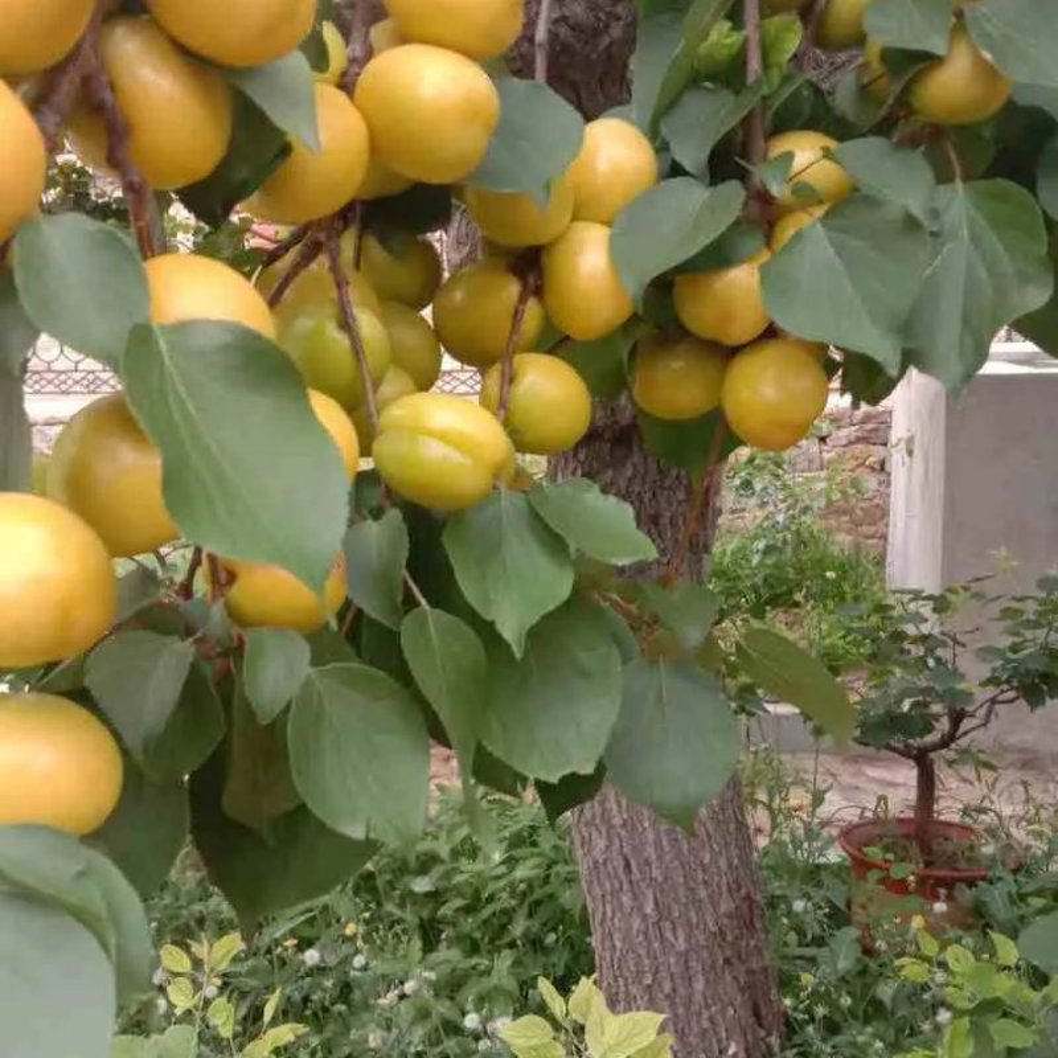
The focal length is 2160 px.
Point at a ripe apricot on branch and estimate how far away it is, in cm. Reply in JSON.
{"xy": [154, 98], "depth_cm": 53.3}
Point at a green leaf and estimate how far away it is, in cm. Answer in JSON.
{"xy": [238, 446], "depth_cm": 48.7}
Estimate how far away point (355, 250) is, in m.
0.687
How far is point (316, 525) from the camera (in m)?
0.485
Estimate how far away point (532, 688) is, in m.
0.616
